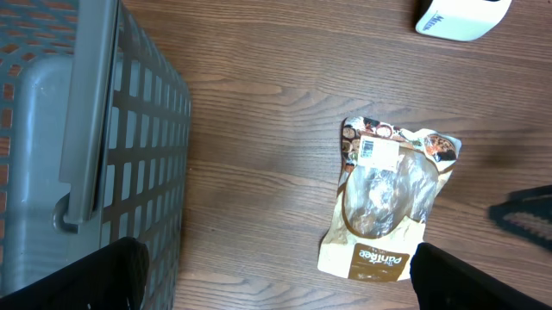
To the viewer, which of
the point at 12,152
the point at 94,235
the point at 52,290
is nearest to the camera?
the point at 52,290

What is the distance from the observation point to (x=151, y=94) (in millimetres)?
233

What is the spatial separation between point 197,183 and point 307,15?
0.969 feet

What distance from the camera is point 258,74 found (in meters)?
0.409

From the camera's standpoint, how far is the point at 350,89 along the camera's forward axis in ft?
1.332

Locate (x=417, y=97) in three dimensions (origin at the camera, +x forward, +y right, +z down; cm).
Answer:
(40.4, 20.3, -8.5)

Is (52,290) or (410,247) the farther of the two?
(410,247)

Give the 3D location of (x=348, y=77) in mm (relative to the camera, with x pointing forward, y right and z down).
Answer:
(406, 103, -115)

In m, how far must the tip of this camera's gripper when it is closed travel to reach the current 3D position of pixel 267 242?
0.335

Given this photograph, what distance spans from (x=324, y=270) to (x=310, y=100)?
0.830ft

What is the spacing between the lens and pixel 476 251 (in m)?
0.408

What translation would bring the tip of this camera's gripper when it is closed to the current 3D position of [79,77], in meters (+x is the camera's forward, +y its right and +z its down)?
(0.049, -0.102, -0.075)

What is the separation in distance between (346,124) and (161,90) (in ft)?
0.836

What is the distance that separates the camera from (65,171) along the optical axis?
0.474 feet

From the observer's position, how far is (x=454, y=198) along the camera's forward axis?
0.406m

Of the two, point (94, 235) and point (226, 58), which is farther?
point (226, 58)

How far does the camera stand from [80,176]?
0.145 meters

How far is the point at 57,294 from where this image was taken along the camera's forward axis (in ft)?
0.199

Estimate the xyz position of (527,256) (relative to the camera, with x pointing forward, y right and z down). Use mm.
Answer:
(406, 366, 147)

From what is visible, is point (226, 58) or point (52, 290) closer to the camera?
point (52, 290)

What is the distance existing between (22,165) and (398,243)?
551 mm

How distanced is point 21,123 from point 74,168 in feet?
1.205

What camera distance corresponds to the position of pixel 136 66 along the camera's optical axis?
19.9 cm

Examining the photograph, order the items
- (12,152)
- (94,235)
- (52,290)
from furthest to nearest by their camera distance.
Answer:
(12,152) → (94,235) → (52,290)

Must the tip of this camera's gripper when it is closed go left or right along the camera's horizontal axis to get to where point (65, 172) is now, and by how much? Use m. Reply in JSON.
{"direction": "left", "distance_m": 0.109}

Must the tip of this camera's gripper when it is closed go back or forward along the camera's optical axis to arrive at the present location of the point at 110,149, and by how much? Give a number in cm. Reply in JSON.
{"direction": "forward", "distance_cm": 7.2}

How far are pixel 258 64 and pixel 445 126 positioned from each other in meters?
0.287
